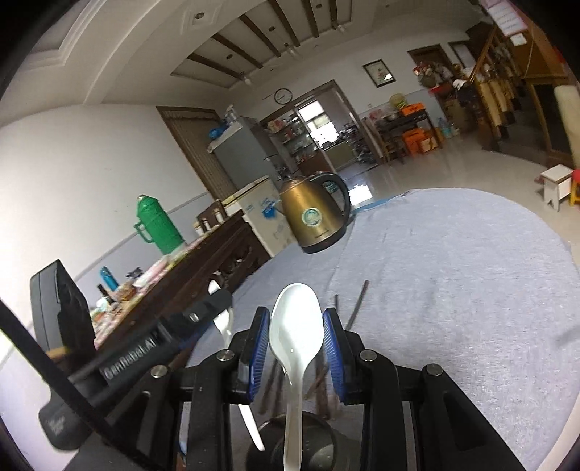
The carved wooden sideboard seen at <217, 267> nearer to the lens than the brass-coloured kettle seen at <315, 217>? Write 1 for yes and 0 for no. 0
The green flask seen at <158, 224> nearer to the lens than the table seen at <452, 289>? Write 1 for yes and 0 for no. 0
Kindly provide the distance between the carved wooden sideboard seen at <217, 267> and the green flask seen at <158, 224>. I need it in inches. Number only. 15.0
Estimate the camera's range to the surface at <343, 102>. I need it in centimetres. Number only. 371.3
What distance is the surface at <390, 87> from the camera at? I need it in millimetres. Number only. 3274
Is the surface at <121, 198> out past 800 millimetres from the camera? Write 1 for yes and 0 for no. 1
